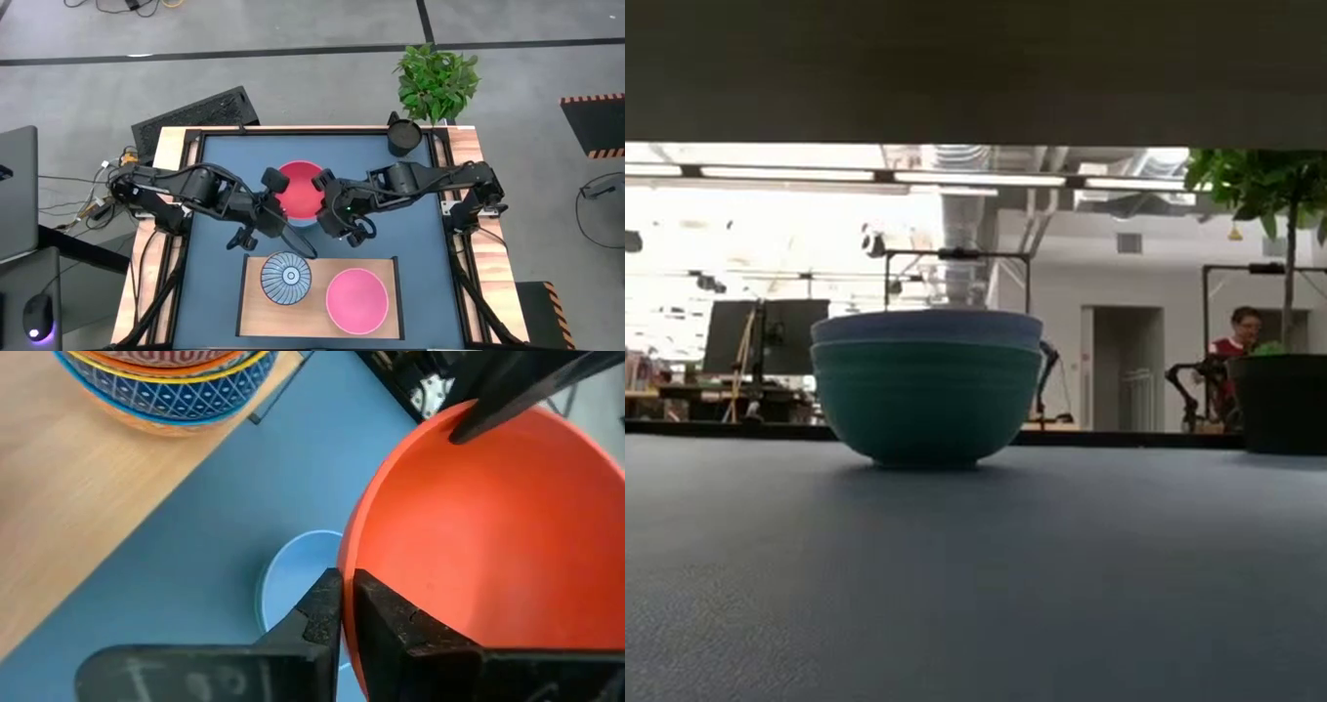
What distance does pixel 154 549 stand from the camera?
0.341 m

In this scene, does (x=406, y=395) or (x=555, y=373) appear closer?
(x=555, y=373)

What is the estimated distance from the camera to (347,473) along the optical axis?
1.568 feet

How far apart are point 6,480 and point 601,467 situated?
30.3 cm

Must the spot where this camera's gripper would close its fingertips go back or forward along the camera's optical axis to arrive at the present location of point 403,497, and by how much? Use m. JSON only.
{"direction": "forward", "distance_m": 0.037}

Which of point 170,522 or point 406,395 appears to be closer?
point 170,522

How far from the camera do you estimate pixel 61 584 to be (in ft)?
0.598

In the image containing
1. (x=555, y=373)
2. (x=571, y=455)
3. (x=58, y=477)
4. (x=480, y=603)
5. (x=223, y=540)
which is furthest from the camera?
(x=223, y=540)

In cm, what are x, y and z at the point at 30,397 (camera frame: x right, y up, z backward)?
(-17.1, 7.8, -18.8)

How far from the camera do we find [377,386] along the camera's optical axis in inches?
20.91

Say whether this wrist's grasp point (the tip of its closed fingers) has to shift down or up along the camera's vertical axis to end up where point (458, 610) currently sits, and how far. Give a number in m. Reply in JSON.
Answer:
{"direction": "down", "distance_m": 0.023}

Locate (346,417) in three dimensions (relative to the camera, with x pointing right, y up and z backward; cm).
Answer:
(4.6, 17.1, -49.2)

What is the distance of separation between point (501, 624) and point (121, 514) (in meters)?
0.230

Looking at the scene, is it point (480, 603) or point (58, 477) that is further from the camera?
point (58, 477)

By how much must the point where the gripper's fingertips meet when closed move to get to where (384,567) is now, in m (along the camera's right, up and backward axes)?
(0.021, 0.000, -0.037)

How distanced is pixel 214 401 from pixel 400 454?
0.106 meters

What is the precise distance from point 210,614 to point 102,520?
194 mm

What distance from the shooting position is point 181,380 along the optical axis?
0.148m

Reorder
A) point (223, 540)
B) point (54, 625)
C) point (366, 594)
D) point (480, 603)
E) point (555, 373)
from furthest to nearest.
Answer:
point (223, 540), point (54, 625), point (480, 603), point (555, 373), point (366, 594)

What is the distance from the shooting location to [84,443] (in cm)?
19.7

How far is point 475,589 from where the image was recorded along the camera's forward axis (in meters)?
0.164

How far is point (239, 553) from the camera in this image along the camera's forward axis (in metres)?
0.384

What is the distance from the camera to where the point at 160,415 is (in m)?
0.170

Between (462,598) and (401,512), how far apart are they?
2.24 inches

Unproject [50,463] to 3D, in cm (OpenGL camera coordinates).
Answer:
(-15.9, 3.8, -18.6)

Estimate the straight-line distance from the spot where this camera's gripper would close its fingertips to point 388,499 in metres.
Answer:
0.049

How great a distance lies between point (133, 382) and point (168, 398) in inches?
0.64
